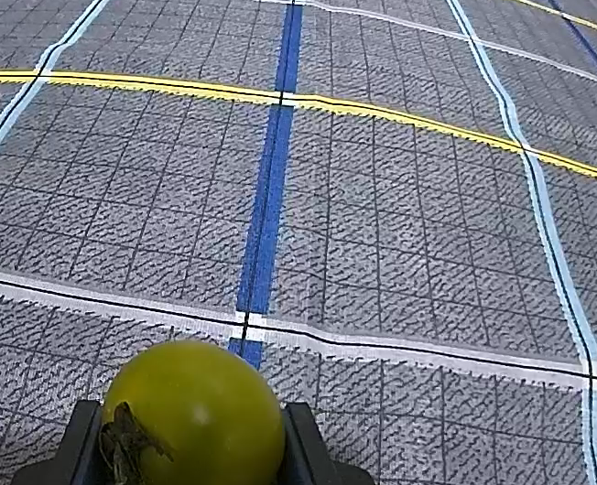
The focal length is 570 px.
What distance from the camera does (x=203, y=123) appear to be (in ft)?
0.669

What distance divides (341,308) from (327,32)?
0.560ft

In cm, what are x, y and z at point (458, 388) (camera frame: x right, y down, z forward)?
(4.3, 3.8, 14.2)

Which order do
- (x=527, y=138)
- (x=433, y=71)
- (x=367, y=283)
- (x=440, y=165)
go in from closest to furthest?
(x=367, y=283) → (x=440, y=165) → (x=527, y=138) → (x=433, y=71)

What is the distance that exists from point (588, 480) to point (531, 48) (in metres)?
0.265

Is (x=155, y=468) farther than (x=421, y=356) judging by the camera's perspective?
No

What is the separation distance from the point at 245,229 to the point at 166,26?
143 millimetres

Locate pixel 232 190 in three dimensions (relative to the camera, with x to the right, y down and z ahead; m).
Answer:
(-0.021, -0.017, 0.180)

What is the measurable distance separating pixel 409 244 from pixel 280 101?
8.3 centimetres

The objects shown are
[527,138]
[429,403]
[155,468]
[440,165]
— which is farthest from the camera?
[527,138]

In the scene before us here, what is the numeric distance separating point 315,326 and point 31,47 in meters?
0.186

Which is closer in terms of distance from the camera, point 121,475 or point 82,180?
point 121,475

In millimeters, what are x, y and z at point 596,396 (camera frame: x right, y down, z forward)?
(91, 43, 146)

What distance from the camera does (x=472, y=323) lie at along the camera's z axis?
0.158 metres

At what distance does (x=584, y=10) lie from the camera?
40.5 centimetres

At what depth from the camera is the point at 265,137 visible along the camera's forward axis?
20.2 cm

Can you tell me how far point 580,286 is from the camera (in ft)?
0.577

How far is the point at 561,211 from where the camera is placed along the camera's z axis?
0.202m

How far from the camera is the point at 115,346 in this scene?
134 mm

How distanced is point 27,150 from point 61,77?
5.0 centimetres

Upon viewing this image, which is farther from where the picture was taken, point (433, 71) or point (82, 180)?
point (433, 71)

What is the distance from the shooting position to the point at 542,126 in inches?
9.64

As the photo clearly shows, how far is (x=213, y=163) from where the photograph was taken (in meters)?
0.188
